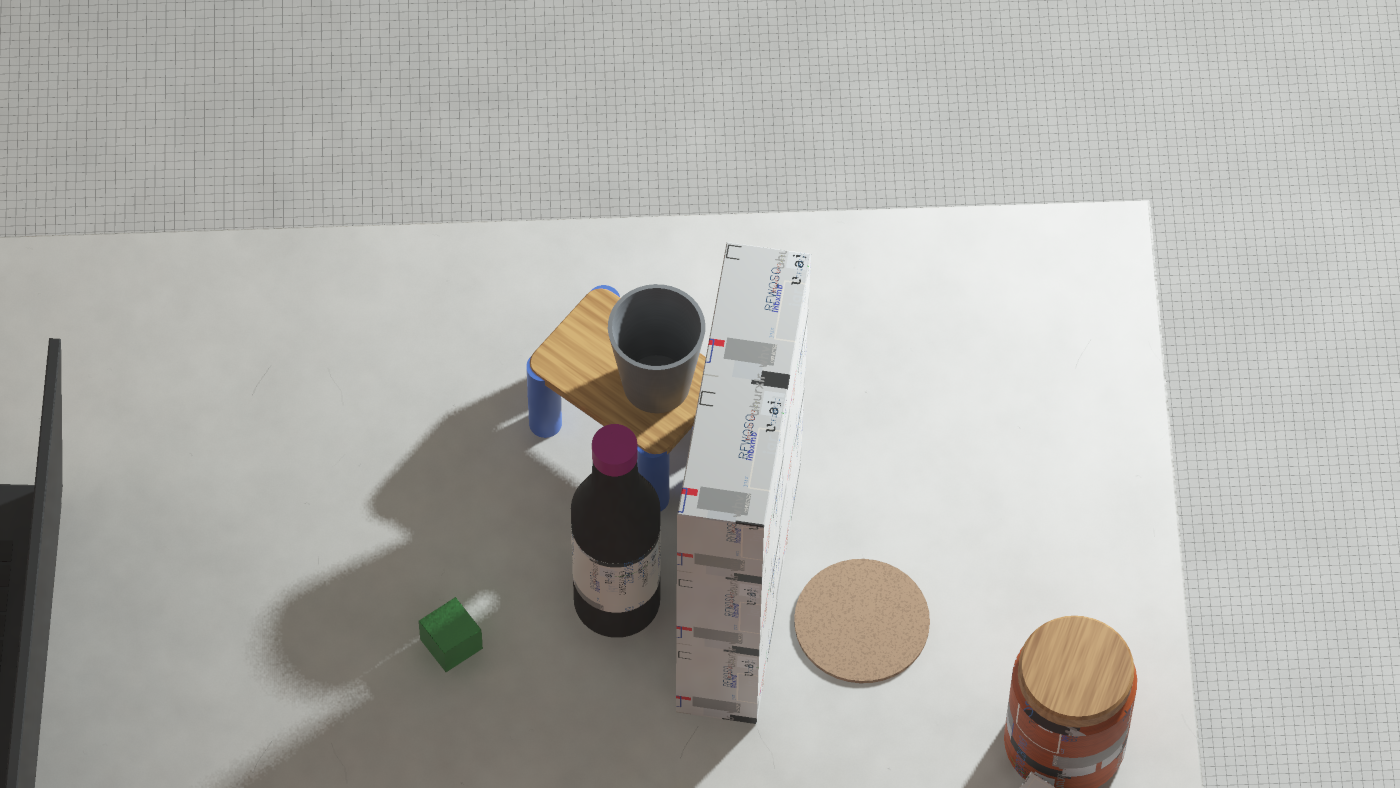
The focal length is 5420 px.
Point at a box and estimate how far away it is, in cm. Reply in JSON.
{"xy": [741, 482], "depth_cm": 344.9}
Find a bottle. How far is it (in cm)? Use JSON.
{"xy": [616, 539], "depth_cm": 360.3}
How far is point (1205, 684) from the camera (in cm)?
450.1
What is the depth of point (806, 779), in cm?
368.1
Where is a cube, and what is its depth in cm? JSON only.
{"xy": [450, 634], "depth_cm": 369.6}
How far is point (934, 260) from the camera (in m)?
3.872
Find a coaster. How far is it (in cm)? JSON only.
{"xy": [862, 621], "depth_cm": 373.3}
